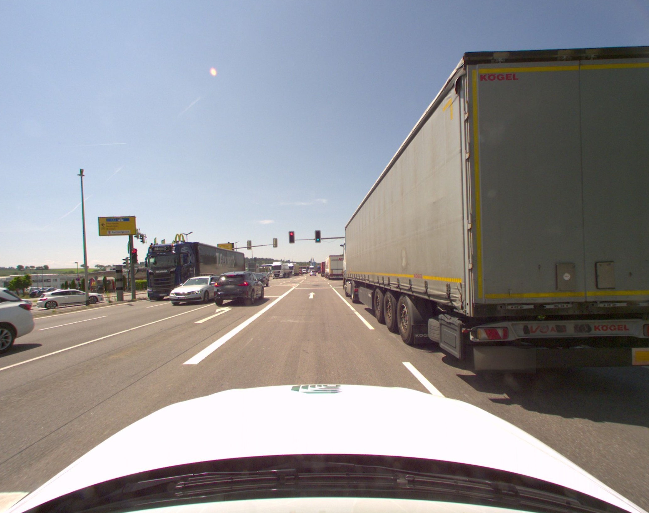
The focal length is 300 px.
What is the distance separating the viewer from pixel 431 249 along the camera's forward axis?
469cm

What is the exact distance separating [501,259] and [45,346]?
910 centimetres

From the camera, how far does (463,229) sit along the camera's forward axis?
142 inches

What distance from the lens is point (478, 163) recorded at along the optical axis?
3.24m

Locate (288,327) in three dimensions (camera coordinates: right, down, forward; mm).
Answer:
(-1005, 1945, 8287)

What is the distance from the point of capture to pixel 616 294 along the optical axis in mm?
3129

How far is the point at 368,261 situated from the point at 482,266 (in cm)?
663

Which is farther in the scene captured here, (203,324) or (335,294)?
(335,294)

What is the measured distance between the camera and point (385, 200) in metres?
7.56

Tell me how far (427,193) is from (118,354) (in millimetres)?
6207

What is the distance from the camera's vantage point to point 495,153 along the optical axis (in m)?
3.16

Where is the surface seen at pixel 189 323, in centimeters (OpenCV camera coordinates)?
(-413, 202, 907)

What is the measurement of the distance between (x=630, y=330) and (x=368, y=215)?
716cm

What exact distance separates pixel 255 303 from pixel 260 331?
279 inches

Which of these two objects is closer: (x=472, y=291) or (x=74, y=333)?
(x=472, y=291)

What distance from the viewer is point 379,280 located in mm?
8162

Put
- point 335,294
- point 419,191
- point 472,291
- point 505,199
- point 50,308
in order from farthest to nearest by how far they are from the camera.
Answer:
1. point 335,294
2. point 50,308
3. point 419,191
4. point 472,291
5. point 505,199

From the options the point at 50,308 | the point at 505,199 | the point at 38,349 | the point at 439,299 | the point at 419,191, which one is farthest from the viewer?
the point at 50,308

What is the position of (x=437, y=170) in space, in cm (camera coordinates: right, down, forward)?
(158, -119, 440)

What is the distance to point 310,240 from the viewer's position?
34.0 metres

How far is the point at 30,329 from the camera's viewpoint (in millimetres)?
6790

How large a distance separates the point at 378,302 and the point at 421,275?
3982mm

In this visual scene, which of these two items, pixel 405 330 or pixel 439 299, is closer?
pixel 439 299
